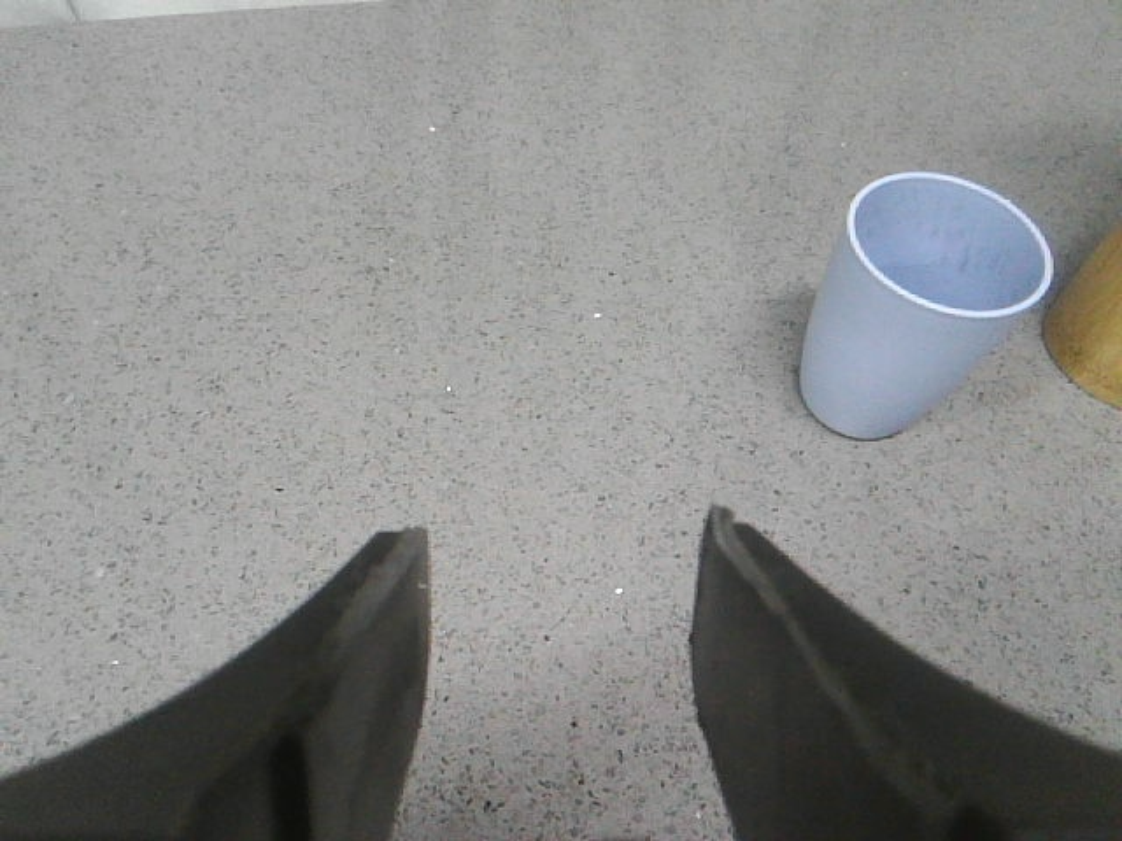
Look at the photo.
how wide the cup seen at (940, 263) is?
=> About 7.2cm
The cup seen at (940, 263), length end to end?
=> About 11.7cm
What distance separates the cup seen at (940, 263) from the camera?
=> About 38.0cm
